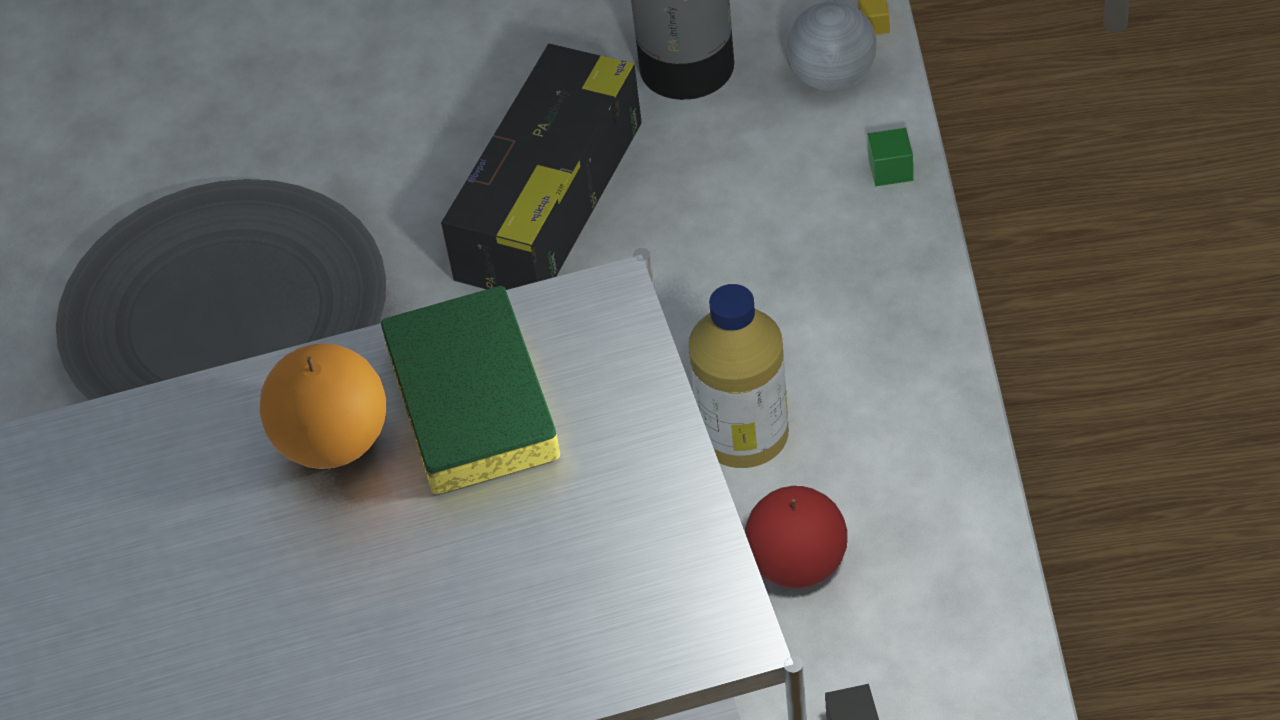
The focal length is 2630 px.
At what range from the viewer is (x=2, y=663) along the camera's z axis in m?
1.42

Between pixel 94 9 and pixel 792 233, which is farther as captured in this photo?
pixel 94 9

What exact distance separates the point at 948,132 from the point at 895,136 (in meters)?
1.06

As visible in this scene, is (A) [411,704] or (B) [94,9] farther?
(B) [94,9]

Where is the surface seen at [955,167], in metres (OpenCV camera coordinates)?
(0.359, -0.219, 2.998)

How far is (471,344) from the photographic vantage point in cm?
149.3

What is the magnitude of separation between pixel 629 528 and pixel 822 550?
12.94 inches

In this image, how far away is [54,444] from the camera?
4.948 feet

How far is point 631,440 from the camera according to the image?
1.47m

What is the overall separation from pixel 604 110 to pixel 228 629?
0.69 metres

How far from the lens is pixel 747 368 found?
1.77 meters

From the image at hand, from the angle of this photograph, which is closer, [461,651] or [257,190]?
[461,651]

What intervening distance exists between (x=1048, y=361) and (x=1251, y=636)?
15.43 inches

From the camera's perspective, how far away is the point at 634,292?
1542mm

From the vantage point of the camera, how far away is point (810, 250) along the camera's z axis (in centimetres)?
196.8

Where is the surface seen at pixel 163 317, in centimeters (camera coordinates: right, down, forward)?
(-35.7, -3.2, 197.6)

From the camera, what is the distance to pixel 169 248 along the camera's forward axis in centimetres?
201.5
